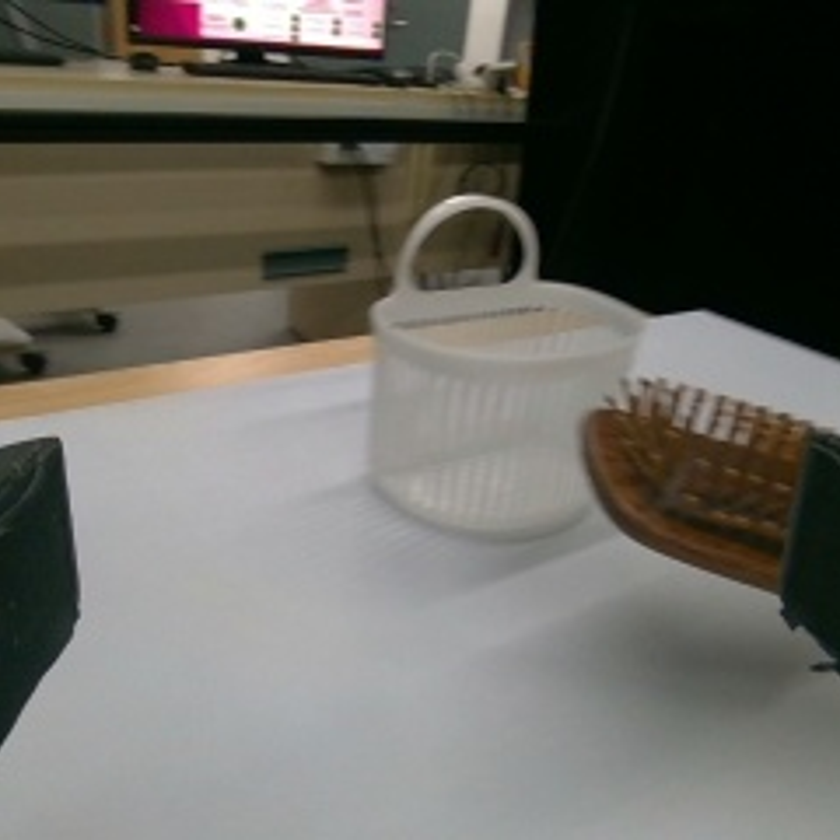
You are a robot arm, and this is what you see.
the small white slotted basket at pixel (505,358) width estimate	10.8 cm
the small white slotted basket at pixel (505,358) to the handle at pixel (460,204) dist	9.9 cm
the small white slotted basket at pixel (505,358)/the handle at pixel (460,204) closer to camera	the small white slotted basket
